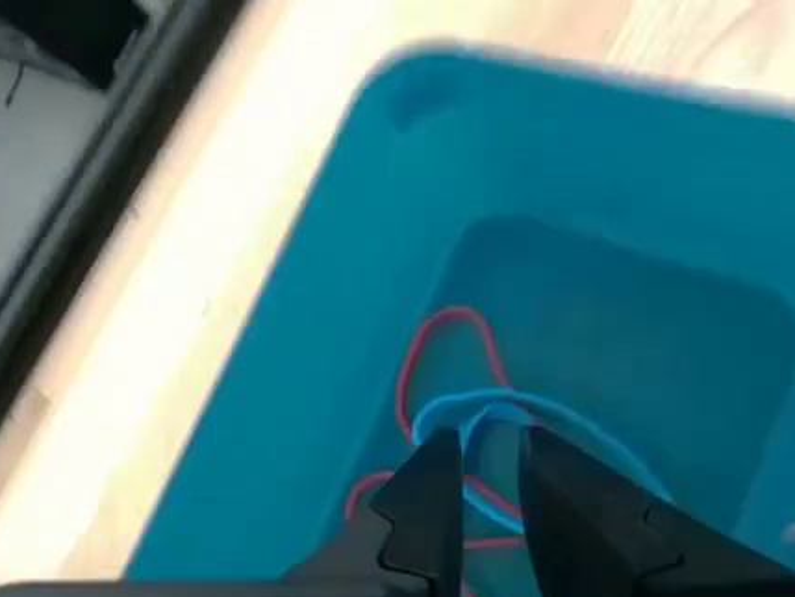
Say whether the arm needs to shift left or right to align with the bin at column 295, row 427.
From what I can see, left.
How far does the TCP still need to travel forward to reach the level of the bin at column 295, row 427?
Roughly 4.8cm.
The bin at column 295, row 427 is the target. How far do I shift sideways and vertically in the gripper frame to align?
You'd move 4.7cm left and 2.2cm down.
